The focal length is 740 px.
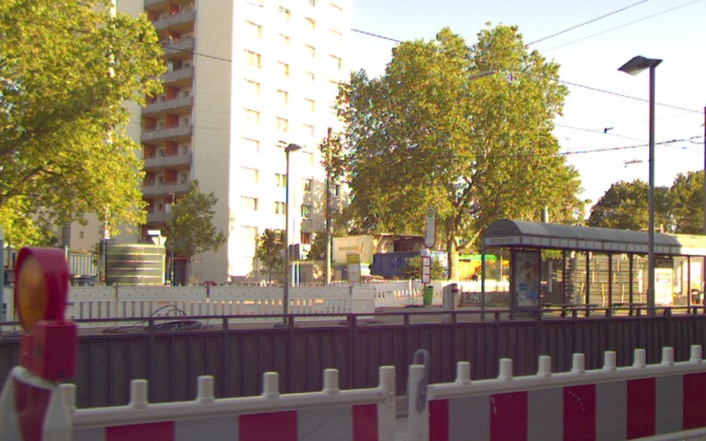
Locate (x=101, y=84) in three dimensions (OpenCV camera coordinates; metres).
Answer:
(-10.26, -5.33, 30.38)

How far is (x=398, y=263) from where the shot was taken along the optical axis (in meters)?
51.2

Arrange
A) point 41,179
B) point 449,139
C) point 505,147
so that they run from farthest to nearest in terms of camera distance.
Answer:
point 505,147
point 449,139
point 41,179

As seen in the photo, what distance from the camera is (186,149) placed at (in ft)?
240

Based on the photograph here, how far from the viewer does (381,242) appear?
220 feet

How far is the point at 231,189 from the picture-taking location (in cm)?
7035

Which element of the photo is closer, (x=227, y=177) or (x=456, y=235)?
(x=456, y=235)

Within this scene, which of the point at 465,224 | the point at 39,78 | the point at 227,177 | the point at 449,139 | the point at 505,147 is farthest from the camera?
the point at 227,177

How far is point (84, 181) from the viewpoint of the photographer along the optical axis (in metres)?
40.5

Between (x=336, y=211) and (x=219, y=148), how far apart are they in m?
13.8

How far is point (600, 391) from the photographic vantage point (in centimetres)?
874

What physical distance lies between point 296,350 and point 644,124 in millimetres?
6779

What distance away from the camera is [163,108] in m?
75.8

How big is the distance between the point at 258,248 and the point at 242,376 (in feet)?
197

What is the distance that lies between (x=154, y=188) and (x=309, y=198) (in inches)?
634

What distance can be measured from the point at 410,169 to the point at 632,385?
1517 inches

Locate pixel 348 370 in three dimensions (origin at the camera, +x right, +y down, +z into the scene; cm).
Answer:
(-5, 147, 748)

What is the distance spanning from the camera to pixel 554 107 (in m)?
52.1

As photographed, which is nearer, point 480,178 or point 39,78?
point 39,78

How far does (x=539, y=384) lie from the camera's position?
8906 mm

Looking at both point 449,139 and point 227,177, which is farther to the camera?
point 227,177

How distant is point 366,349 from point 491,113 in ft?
124

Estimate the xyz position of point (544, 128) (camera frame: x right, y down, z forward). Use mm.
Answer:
(11652, -5386, 45296)
